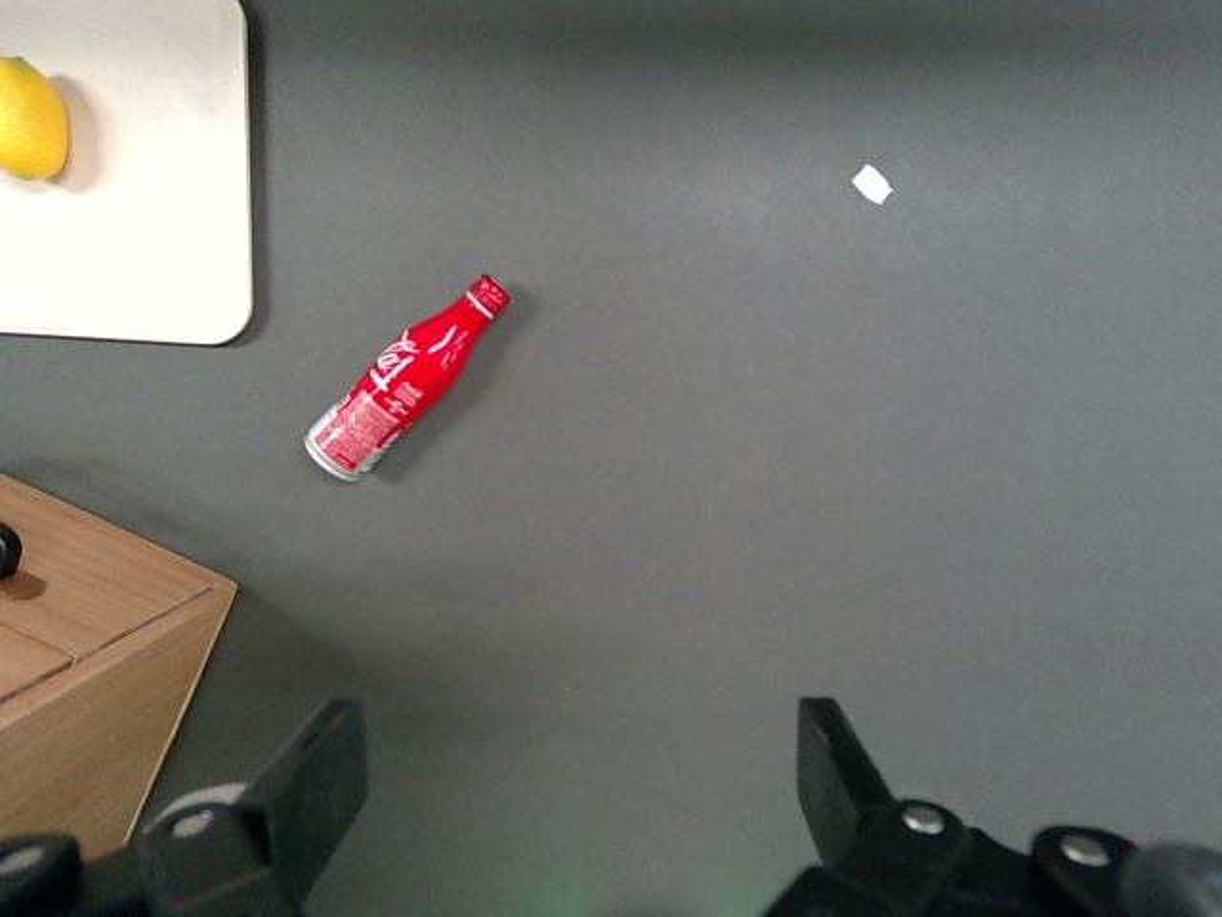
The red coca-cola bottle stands fifty-two millimetres high.
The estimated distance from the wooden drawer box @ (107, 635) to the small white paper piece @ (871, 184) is six hundred twenty-four millimetres.
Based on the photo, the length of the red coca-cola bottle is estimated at one hundred ninety millimetres.
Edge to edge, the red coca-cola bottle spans fifty millimetres.
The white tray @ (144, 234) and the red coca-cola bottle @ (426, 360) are two hundred fifty-one millimetres apart.
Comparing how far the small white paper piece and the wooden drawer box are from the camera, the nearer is the wooden drawer box.
